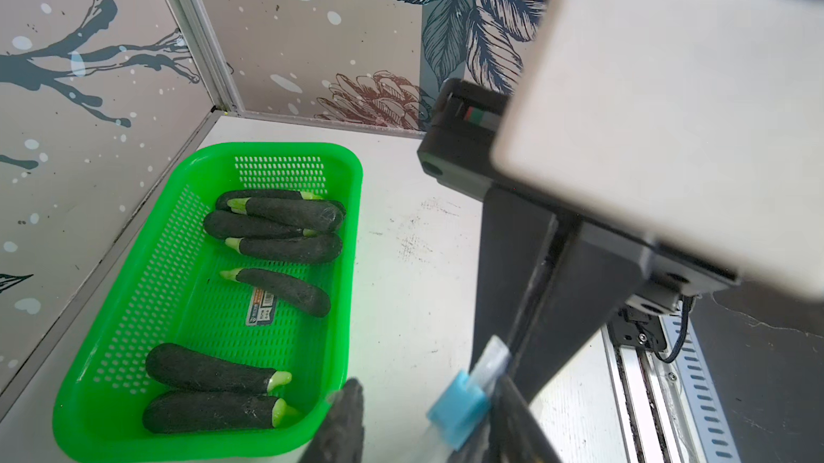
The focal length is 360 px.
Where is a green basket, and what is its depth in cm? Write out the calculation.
Location: (170, 300)
Edge pixels: (194, 458), (219, 144)
Size in the image = √((219 − 194)² + (458 − 144)²) = 315 px
Real size ≈ 37.9 cm
Depth = focal length × real size ÷ size in the image = 360 × 37.9 ÷ 315 = 43.3 cm
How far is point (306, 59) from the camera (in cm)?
69.1
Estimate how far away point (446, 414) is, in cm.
9.3
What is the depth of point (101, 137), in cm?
53.6
